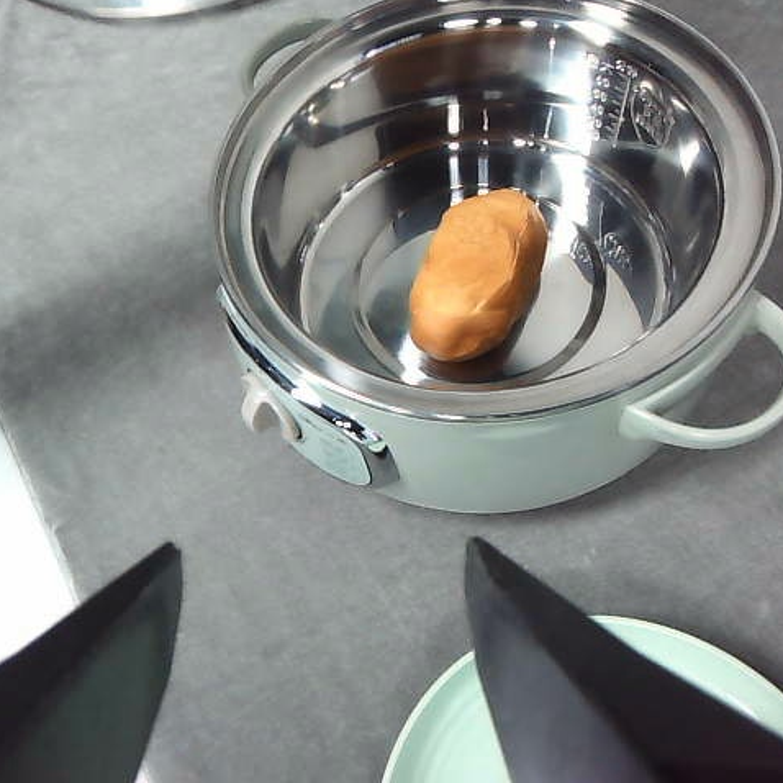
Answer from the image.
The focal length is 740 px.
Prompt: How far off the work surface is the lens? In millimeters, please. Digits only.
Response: 394

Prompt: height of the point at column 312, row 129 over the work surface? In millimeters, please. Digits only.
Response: 105

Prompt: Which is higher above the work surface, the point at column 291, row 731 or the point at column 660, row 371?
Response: point at column 660, row 371

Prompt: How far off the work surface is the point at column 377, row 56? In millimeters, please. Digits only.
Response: 122

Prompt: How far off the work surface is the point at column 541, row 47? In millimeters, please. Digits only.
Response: 124

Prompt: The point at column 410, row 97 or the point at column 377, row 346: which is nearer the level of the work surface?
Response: point at column 377, row 346

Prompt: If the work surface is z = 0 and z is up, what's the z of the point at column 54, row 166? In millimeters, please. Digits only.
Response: 0

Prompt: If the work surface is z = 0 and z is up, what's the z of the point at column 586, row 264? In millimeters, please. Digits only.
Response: 42

